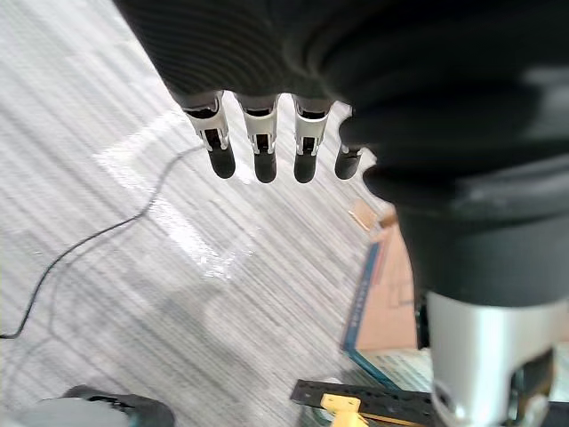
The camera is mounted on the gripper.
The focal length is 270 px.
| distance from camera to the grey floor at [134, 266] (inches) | 21.8 |
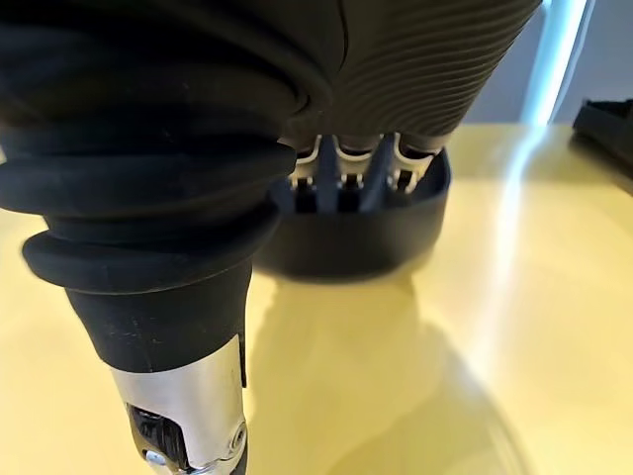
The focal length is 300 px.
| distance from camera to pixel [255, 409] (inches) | 4.6 |
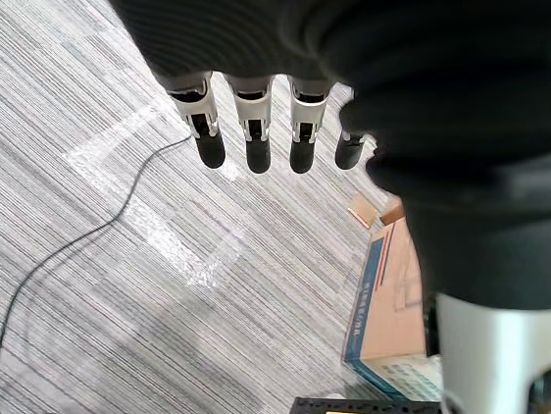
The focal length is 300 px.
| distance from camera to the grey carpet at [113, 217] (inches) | 23.9 |
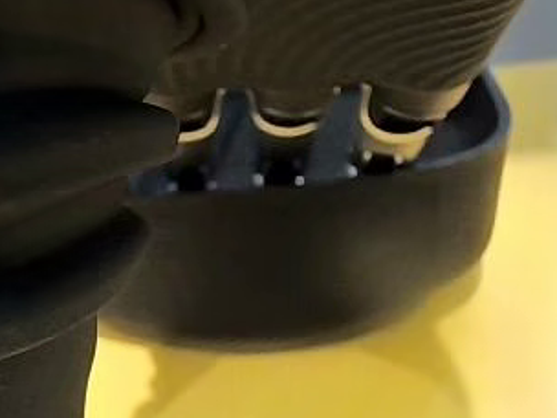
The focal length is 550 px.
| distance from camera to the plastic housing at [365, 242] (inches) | 5.7 |
